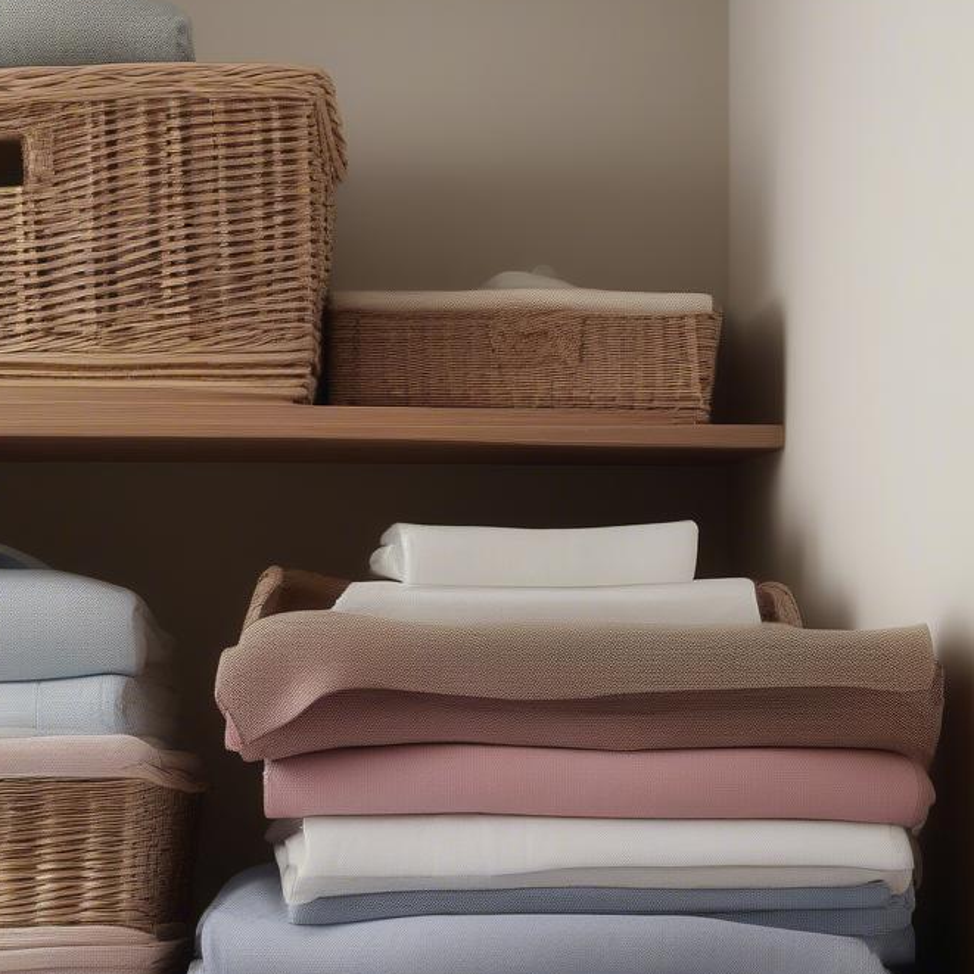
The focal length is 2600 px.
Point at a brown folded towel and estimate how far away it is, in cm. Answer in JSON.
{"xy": [566, 682], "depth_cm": 137.5}
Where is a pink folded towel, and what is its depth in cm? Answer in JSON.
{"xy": [604, 784], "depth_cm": 137.3}
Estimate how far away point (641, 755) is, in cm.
138.6
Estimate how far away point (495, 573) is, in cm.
152.0
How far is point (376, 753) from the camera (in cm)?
139.3
